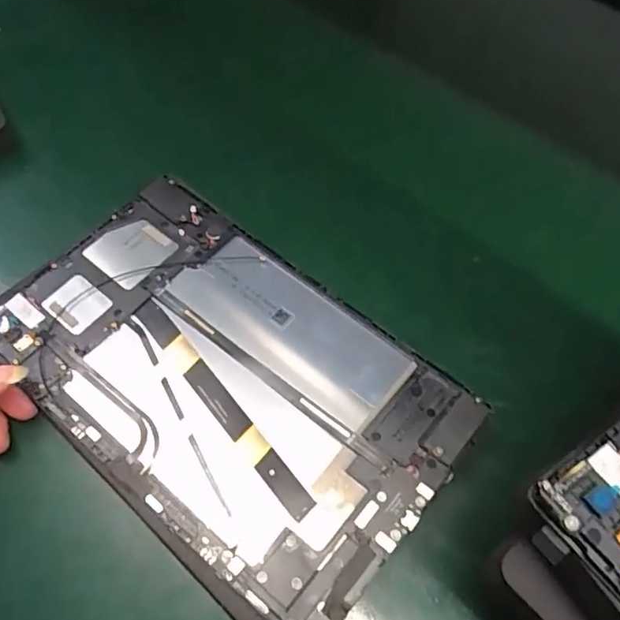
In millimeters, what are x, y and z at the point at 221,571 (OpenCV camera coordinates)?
(-40, 119, 241)

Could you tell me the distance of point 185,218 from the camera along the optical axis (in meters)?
0.336

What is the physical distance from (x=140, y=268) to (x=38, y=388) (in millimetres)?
88

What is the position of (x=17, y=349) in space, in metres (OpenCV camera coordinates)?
(-0.158, 0.022, 0.290)

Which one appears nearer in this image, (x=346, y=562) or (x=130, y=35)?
(x=346, y=562)

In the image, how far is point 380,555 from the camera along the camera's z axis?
9.75 inches

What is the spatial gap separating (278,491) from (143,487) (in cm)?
6.5

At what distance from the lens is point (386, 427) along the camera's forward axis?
27.8 cm

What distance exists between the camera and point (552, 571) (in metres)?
0.214

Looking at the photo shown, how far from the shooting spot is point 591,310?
353 mm

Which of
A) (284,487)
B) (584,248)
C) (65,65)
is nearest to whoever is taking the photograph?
(284,487)

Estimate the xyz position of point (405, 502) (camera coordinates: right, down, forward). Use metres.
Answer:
(0.045, 0.091, 0.260)

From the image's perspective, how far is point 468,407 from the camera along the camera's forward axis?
0.936ft

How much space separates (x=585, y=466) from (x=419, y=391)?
0.098 metres

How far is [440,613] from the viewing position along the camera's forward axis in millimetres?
261

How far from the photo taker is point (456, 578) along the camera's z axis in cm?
27.2

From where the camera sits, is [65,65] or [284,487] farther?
[65,65]

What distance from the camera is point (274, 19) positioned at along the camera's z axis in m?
0.459

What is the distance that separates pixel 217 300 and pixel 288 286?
0.041 metres

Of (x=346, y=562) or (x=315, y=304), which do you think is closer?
(x=346, y=562)

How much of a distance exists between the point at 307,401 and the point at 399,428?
48mm

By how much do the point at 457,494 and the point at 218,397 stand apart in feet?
0.446

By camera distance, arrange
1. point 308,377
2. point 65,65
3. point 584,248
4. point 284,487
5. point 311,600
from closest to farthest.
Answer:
1. point 311,600
2. point 284,487
3. point 308,377
4. point 584,248
5. point 65,65
